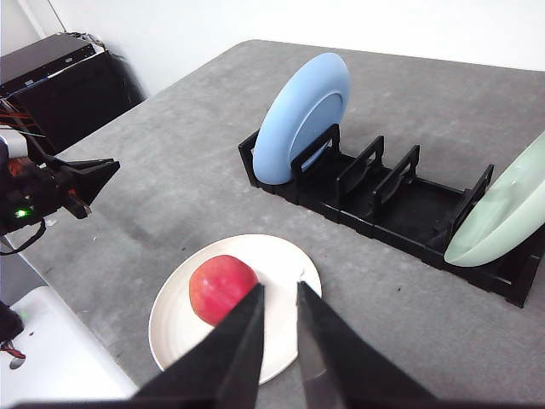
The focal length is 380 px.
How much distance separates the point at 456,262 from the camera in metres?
0.371

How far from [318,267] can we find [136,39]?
4.772ft

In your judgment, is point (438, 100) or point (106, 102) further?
point (106, 102)

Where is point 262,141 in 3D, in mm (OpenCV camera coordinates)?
(-21, -76, 473)

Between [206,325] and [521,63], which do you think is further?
[521,63]

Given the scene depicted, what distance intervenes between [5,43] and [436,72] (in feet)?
7.396

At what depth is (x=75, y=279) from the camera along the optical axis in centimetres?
55.6

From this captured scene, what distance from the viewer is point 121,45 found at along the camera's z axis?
168.2 centimetres

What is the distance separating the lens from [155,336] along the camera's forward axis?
1.439 feet

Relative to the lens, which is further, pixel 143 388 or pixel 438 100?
pixel 438 100

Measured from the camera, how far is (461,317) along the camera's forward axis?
15.68 inches

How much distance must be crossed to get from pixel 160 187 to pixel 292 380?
1.382ft

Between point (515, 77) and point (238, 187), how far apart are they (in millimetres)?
526

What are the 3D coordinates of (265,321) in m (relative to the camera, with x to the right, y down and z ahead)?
(-0.017, 0.135, 0.439)

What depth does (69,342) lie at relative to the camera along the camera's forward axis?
0.484m

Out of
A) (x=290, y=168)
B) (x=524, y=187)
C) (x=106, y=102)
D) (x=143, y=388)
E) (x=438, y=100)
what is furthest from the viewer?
(x=106, y=102)

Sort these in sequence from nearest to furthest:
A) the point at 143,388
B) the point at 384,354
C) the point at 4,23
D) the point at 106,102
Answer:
the point at 143,388 → the point at 384,354 → the point at 106,102 → the point at 4,23

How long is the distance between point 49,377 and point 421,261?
456 millimetres

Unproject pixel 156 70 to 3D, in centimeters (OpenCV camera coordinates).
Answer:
(-51.5, -55.5, 161.2)

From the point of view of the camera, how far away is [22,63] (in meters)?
1.617

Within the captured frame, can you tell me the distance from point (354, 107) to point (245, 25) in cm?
54.8

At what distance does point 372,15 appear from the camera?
83.1 centimetres

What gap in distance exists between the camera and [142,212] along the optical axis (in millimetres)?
637
